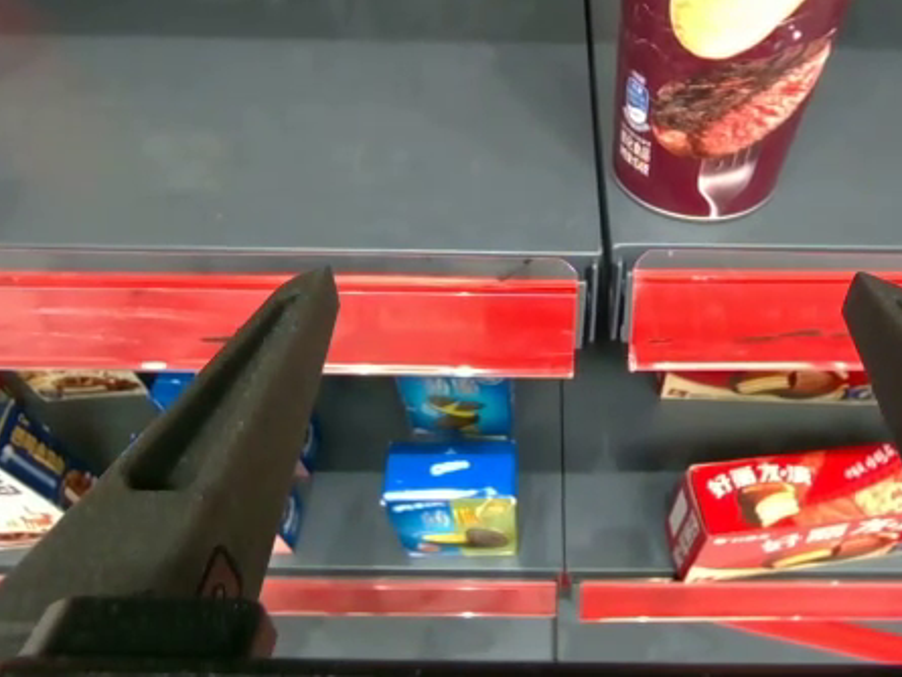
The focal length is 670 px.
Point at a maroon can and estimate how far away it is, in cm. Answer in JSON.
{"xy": [734, 9], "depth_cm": 18.1}
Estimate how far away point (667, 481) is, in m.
0.589
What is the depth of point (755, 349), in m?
0.247
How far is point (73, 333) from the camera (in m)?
0.243
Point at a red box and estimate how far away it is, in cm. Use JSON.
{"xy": [775, 513], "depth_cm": 47.9}
